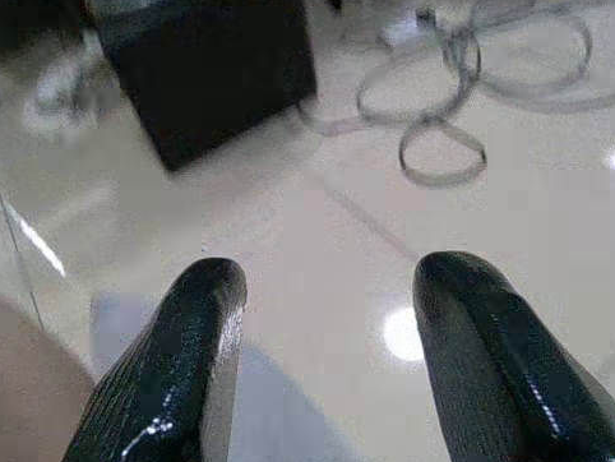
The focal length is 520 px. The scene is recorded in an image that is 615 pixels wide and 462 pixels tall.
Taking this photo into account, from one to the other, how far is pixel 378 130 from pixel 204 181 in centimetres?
35.2

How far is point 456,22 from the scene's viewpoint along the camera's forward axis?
1.235 meters

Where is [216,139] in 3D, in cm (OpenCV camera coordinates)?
(-18.5, -18.5, 104.7)

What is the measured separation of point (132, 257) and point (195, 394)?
905mm

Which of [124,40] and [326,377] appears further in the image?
[124,40]

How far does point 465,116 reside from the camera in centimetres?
100.2

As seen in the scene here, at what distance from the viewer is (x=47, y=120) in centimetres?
125.8

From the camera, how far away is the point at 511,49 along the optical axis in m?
1.119

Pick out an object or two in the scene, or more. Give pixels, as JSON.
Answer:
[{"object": "grey fabric", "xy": [276, 460]}]

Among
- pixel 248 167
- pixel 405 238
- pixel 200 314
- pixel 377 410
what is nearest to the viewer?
pixel 200 314

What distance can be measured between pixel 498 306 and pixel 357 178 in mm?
878

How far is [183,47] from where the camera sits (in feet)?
2.971

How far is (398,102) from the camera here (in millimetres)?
1066

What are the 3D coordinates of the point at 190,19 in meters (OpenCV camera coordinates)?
(-0.201, -0.364, 0.887)

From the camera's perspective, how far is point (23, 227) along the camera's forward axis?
3.375 feet

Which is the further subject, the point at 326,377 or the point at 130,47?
the point at 130,47

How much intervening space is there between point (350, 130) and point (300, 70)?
0.551ft

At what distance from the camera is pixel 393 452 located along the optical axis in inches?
24.79
